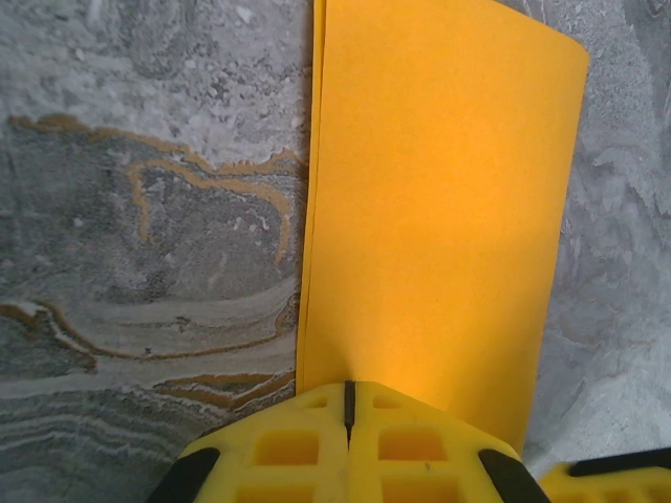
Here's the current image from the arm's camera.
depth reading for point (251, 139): 7.1 centimetres
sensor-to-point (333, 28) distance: 7.7 centimetres
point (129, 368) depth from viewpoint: 6.4 centimetres
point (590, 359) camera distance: 18.9 centimetres
